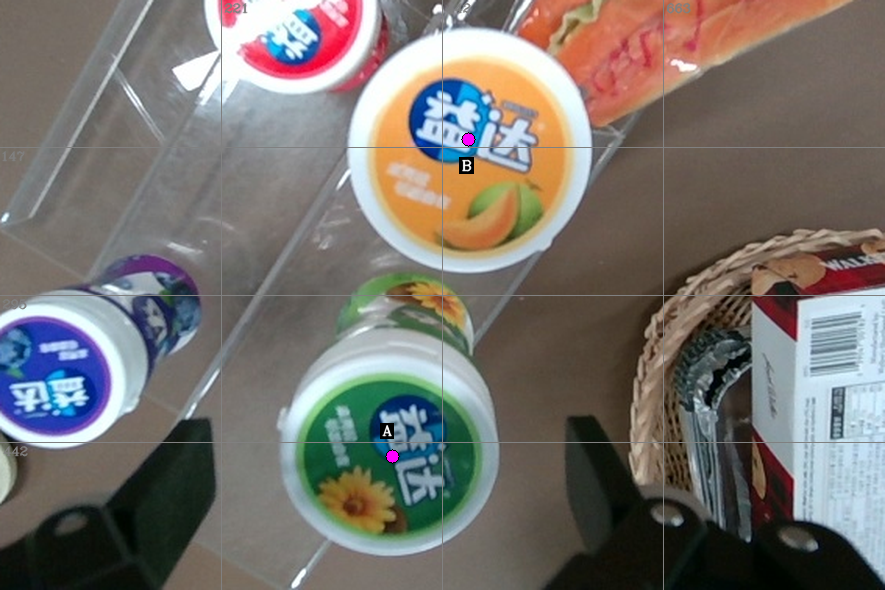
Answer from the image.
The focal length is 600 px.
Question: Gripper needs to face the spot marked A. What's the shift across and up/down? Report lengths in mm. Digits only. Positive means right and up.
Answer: (+0, -4)

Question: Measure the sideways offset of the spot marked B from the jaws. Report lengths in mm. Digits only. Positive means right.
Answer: +18

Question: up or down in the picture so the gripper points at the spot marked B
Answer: up

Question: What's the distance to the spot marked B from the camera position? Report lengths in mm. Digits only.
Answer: 132

